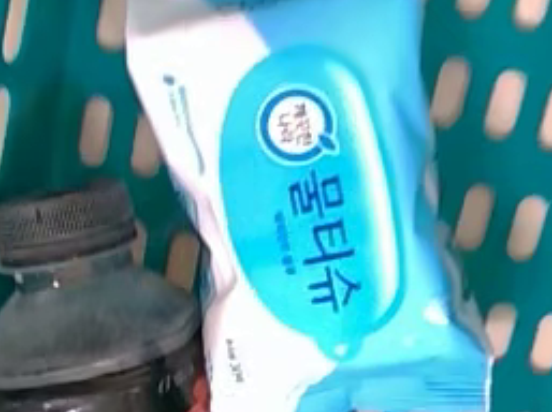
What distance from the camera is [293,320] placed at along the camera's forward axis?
0.224 metres

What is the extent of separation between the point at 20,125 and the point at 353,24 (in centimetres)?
10.6

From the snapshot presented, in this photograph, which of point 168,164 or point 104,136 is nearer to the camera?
point 168,164

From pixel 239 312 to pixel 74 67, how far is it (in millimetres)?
104

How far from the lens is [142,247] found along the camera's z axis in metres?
0.286

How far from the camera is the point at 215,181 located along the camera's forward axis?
8.72 inches

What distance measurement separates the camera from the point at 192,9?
23.5cm

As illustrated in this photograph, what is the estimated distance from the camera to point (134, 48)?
9.00 inches

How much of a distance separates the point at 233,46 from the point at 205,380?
95mm

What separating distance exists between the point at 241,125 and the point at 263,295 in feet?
0.147

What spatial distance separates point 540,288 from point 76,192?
153mm

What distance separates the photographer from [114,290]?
0.238 metres

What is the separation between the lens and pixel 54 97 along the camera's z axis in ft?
0.894

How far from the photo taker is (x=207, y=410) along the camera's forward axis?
0.243 m

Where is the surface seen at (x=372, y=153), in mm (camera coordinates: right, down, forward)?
(25, -13, 216)

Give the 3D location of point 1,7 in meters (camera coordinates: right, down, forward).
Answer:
(-0.074, -0.054, 0.233)

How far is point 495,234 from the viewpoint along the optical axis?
0.902ft

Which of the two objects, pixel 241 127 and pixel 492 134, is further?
pixel 492 134

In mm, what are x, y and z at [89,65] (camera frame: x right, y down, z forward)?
(-60, -45, 275)

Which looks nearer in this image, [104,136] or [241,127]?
[241,127]

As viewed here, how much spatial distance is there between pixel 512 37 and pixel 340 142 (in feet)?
0.275
